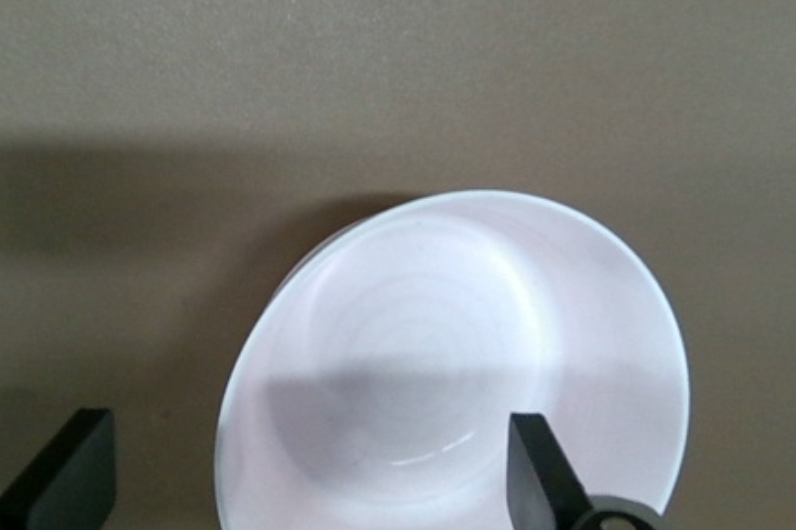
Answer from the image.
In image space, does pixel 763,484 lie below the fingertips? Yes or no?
yes
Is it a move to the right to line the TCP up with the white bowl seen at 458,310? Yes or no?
yes
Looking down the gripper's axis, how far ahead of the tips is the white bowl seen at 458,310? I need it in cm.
4.7
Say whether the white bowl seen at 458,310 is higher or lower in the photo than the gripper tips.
higher
